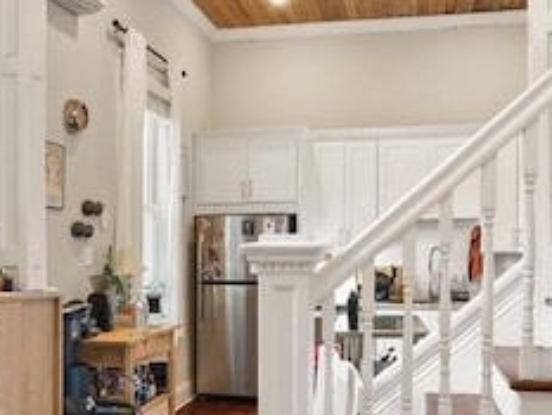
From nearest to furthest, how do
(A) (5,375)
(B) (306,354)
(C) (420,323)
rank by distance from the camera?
(B) (306,354)
(A) (5,375)
(C) (420,323)

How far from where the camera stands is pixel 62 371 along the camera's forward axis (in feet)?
10.5

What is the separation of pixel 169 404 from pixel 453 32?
4.07 m

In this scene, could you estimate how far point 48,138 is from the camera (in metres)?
3.76

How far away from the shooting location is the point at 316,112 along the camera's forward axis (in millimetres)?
6601

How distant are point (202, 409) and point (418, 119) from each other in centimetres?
303

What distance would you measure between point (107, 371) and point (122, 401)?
254 mm

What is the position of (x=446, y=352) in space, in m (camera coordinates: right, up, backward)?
(0.49, -0.43, -2.17)

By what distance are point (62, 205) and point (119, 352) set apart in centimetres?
87

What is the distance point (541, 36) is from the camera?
2.94m

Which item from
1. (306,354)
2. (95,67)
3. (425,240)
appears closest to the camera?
(306,354)

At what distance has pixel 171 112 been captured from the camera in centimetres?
563

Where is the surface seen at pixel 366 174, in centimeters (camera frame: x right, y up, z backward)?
(71, 26, -614)

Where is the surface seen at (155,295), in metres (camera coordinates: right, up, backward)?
(-0.91, -0.65, -5.30)

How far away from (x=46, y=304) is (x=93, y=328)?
1003 millimetres

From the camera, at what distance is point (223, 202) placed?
615cm

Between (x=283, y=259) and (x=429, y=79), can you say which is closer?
(x=283, y=259)

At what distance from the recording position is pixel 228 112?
6722mm

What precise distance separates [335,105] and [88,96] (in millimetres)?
2803

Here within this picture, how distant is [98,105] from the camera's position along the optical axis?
4.44 meters

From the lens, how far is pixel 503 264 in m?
5.78

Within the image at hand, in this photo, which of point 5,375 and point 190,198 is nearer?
point 5,375

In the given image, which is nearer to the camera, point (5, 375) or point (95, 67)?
point (5, 375)
